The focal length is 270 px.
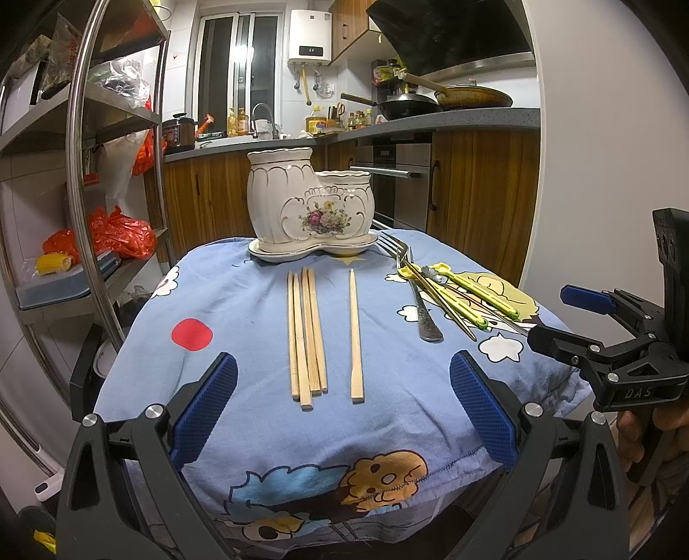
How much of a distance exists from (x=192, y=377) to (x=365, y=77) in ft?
7.514

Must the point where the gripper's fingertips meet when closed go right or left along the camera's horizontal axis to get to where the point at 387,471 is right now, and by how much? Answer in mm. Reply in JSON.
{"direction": "right", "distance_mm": 26}

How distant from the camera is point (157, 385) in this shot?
14.2 centimetres

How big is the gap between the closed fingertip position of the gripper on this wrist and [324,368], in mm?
52

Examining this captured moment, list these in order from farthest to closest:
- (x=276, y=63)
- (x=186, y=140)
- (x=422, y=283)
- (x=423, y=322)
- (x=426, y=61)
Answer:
(x=276, y=63) > (x=186, y=140) > (x=426, y=61) > (x=422, y=283) > (x=423, y=322)

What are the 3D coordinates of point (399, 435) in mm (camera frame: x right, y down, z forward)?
(33, 87, 130)

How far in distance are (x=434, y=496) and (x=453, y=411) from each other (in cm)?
6.0

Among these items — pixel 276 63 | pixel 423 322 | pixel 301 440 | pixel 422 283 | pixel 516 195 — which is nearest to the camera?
pixel 301 440

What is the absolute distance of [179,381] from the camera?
152 millimetres

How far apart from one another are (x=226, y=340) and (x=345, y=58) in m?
2.243

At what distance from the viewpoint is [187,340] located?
189 mm

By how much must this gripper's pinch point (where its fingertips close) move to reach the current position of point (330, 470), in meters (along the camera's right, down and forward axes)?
(-0.005, 0.064, -0.015)

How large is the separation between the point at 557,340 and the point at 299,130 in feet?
7.405

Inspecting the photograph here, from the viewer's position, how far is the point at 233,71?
1608 millimetres

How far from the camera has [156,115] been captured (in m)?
0.596

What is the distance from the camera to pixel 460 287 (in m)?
0.291

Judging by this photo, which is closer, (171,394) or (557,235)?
(171,394)

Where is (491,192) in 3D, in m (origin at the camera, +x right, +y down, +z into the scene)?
(0.347, -0.209, 0.515)

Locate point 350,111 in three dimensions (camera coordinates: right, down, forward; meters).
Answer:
(0.070, -1.324, 1.746)

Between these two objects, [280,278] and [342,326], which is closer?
[342,326]

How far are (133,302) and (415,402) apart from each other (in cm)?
112.3

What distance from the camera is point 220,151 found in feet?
4.414

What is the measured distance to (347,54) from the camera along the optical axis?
145.2 cm

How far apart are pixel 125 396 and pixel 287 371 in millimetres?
125

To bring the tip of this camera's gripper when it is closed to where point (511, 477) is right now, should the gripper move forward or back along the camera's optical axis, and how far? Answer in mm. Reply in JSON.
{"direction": "back", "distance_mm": 90}

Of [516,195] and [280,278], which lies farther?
[516,195]

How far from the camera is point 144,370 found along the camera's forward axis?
0.492ft
